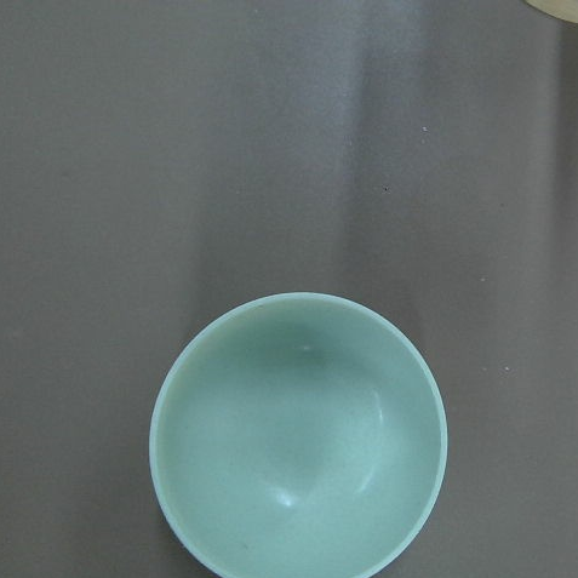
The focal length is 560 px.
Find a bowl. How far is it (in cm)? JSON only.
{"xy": [298, 439], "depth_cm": 30.5}
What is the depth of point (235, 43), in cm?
33.5
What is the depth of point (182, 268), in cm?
31.7
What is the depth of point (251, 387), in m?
0.303
